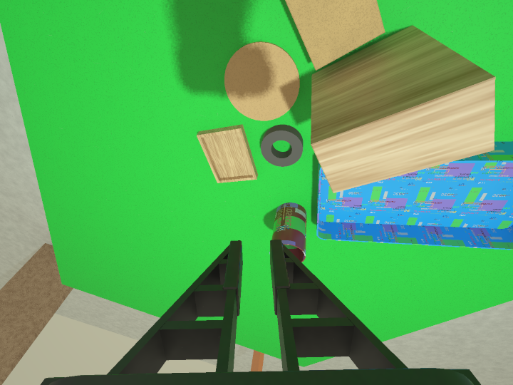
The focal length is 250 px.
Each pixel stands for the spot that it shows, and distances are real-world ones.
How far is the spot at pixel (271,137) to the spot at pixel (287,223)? 156 millimetres
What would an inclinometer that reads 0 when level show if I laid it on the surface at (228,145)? 0°
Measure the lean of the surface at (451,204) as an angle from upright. 90°
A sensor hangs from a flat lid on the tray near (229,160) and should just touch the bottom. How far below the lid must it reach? 8 millimetres
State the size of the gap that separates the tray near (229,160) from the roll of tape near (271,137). 23 millimetres
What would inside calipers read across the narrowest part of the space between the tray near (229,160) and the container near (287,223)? 81 millimetres
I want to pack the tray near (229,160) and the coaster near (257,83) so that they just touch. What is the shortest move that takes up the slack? 17 millimetres
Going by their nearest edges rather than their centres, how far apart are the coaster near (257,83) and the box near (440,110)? 16 millimetres
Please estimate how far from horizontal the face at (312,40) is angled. 0°
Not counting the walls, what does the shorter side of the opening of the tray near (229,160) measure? 65 millimetres
